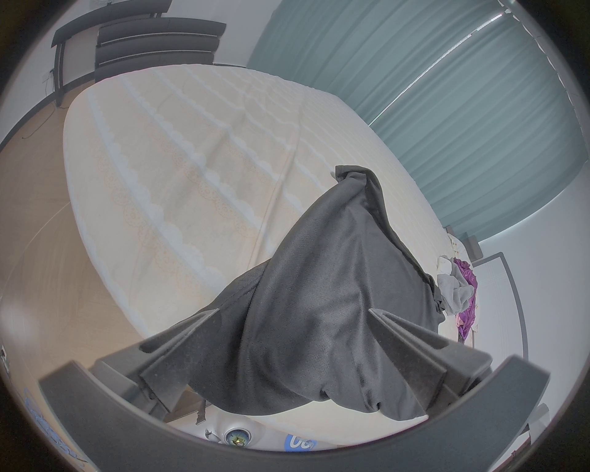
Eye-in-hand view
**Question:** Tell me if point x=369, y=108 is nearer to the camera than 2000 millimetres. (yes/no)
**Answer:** Yes.

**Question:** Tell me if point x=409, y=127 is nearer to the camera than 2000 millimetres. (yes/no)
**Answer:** Yes.

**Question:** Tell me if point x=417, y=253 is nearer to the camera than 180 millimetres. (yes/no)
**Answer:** No.

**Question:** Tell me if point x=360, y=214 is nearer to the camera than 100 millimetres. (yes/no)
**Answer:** No.

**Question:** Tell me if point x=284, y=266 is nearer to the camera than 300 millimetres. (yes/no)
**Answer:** Yes.

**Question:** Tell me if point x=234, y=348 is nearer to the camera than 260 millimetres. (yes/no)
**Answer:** Yes.

